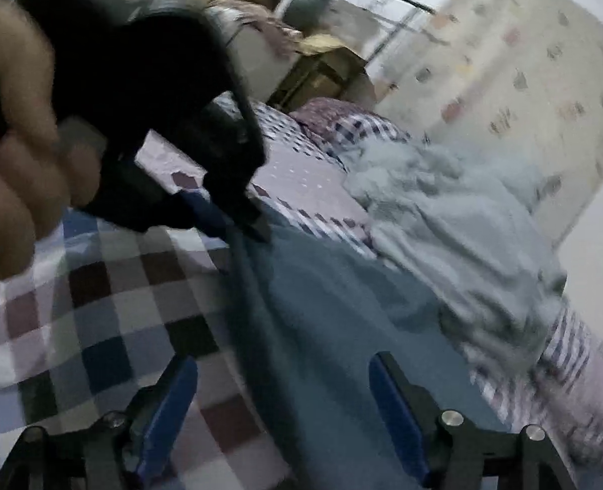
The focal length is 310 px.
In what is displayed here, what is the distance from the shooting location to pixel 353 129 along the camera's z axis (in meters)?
0.897

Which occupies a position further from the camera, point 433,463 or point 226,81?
point 226,81

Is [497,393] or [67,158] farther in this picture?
[497,393]

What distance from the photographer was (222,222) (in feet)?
0.556

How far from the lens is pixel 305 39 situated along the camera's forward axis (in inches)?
47.76

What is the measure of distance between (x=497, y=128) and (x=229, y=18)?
1.193 m

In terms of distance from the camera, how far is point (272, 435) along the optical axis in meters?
0.121

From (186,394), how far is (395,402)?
6.7 centimetres

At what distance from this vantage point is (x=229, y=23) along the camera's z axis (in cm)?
91.9

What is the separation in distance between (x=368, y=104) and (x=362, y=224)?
1.163 metres

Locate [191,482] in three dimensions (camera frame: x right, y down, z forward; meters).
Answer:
(-0.041, 0.089, 0.085)

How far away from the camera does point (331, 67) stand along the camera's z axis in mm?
1304

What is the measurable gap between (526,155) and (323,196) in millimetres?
1119

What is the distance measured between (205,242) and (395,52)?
1654 mm

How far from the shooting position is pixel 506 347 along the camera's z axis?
0.378m

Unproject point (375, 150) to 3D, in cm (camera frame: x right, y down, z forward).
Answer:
(20.5, -26.2, 80.4)

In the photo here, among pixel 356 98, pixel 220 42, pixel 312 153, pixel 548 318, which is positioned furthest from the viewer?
pixel 356 98

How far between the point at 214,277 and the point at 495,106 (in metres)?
1.485

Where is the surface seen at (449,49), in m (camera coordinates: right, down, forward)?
(0.755, -1.006, 1.202)

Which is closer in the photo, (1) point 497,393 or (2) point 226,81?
(2) point 226,81

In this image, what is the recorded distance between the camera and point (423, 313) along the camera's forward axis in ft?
1.109

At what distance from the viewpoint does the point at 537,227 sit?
52.0cm

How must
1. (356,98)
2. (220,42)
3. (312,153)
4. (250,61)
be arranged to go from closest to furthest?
1. (220,42)
2. (312,153)
3. (250,61)
4. (356,98)
